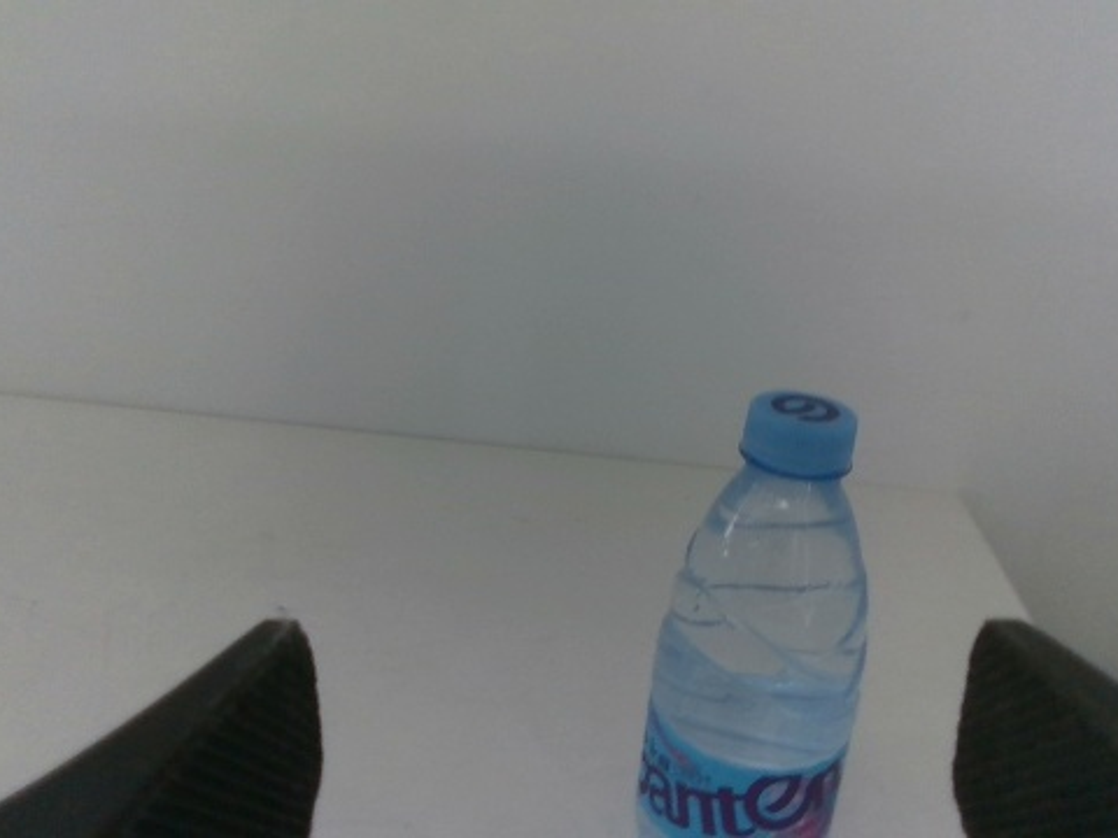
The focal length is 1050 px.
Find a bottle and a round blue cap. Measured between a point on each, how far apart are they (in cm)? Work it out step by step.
Bottle: at (758, 666), depth ≈ 30.8 cm
Round blue cap: at (800, 422), depth ≈ 29.0 cm
Gap in the image plane ≈ 7.2 cm
Depth gap = 30.8 − 29.0 = 1.8 cm
Straight-line distance = √(gap in the image plane² + depth gap²) = √(7.2² + 1.8²) = 7.4 cm
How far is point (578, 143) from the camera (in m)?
0.590
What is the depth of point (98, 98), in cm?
59.3
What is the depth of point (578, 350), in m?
0.640
